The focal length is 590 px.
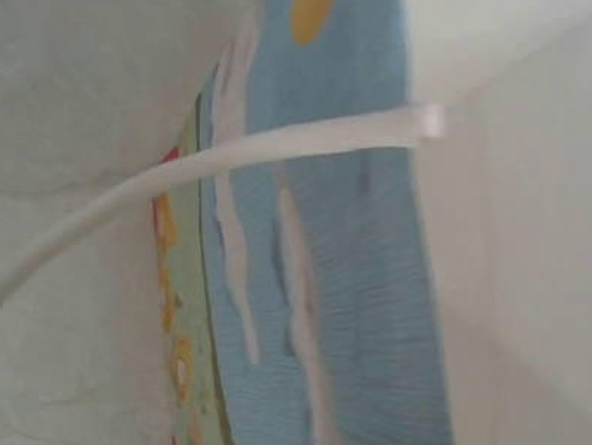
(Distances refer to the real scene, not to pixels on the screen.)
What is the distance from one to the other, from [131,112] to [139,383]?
148mm

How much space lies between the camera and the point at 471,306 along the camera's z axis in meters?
0.250

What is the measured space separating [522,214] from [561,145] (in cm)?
3.1

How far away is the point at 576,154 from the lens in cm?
19.7

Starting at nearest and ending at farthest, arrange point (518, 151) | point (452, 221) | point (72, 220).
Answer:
point (518, 151) → point (452, 221) → point (72, 220)

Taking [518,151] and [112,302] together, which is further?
[112,302]

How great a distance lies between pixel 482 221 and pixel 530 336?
51 mm

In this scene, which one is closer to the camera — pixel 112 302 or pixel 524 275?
pixel 524 275

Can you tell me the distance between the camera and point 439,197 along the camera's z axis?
10.47 inches

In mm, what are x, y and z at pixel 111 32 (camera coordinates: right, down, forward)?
(-103, -106, 344)

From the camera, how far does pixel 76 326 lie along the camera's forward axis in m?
0.303

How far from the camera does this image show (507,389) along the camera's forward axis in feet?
0.764

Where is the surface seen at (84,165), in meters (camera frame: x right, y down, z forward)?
(-0.112, -0.030, 0.323)

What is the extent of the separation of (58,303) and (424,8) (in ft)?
0.749

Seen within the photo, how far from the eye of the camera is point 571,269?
20.2 centimetres

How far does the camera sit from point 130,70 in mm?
344

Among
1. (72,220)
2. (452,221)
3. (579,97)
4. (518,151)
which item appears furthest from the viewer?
(72,220)

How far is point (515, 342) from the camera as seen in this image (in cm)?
22.8

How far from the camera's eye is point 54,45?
330 millimetres

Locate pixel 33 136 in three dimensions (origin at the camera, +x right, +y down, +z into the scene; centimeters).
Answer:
(-13.5, -4.4, 31.6)

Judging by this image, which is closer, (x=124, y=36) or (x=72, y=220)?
(x=72, y=220)

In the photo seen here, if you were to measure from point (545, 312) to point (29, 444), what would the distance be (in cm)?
24.5

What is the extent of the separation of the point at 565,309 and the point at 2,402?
0.257m
